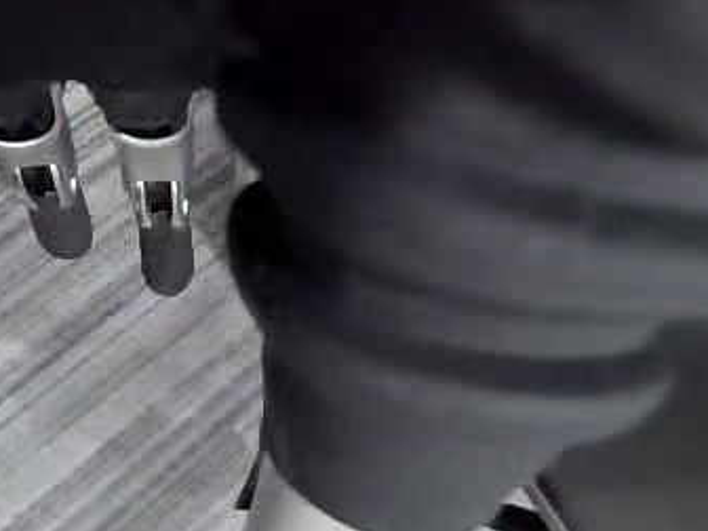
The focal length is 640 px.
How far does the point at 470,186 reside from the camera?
0.200 feet

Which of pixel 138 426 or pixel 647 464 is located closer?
pixel 647 464

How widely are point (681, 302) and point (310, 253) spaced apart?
1.50 inches

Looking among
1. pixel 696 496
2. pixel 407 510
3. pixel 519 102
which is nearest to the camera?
pixel 519 102

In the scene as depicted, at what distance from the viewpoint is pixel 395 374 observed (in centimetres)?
6.9

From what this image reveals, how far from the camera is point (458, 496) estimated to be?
84 mm

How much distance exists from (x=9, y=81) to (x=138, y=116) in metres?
0.040

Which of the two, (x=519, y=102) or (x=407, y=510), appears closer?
(x=519, y=102)

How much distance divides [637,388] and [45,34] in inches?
2.99

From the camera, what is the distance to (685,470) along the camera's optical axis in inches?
13.31

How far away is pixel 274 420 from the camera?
0.085m

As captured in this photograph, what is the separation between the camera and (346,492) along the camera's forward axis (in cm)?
8.7

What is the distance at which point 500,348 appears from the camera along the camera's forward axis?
0.068m

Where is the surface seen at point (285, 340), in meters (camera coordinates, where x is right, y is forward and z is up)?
(-0.008, 0.072, -0.009)

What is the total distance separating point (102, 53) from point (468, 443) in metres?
0.060

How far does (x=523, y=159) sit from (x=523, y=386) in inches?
0.96

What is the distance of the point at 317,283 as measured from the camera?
6.7 centimetres

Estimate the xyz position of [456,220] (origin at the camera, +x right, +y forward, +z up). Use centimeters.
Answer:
(0.9, 6.1, 0.4)

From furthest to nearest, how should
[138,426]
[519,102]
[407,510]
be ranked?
[138,426] > [407,510] > [519,102]

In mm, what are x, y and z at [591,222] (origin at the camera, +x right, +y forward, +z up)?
(21, 64, 3)

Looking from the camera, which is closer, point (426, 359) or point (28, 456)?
point (426, 359)

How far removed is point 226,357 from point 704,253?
516mm

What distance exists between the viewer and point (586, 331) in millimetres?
70
